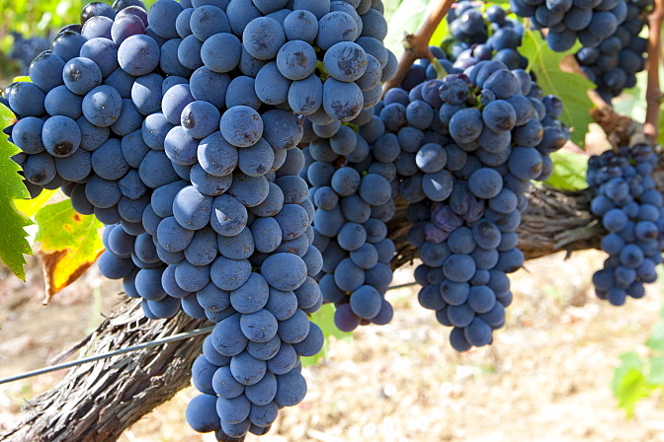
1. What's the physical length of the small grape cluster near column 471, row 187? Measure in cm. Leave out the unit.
14.7
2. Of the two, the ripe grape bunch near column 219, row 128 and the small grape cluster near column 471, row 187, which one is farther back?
small grape cluster
